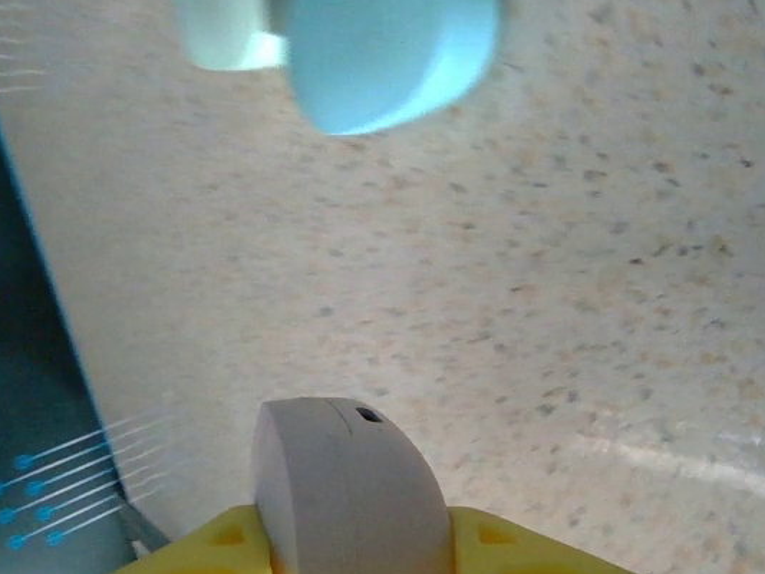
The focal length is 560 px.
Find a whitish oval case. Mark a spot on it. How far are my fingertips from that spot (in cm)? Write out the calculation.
Where the fingertips would meet: at (364, 543), depth ≈ 9.3 cm
Whitish oval case: at (348, 517), depth ≈ 7.5 cm
Forward = object depth - fingertip depth = 7.5 - 9.3 = -1.8 cm
Right of the fingertips ≈ -0.3 cm
Down from the fingertips ≈ -1.0 cm
Total distance = sqrt(forward^2 + right^2 + down^2) = sqrt((-1.8)^2 + (-0.3)^2 + (-1.0)^2) = 2.1 cm
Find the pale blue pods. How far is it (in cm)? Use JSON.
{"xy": [383, 49], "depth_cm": 12.5}
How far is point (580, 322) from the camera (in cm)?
13.7
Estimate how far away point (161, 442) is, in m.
0.49
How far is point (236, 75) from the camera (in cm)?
21.8
